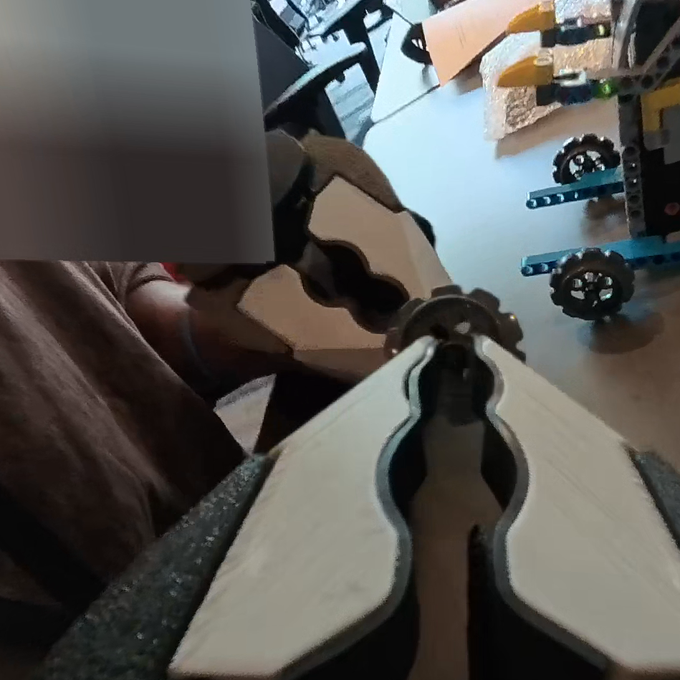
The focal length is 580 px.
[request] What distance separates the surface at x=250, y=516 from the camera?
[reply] ~85mm
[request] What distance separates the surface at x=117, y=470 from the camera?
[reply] ~314mm
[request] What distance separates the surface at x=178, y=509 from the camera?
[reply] ~353mm
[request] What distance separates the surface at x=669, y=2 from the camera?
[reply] ~207mm
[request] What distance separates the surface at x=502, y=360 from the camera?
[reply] ~117mm
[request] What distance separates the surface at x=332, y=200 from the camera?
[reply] ~228mm
